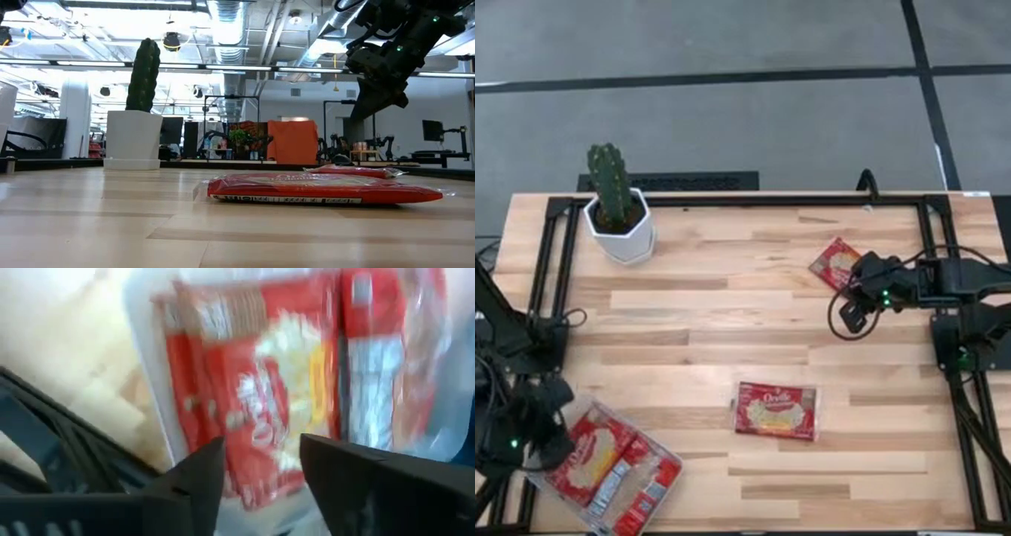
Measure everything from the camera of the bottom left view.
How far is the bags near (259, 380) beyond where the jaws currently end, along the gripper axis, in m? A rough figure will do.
approximately 0.05 m
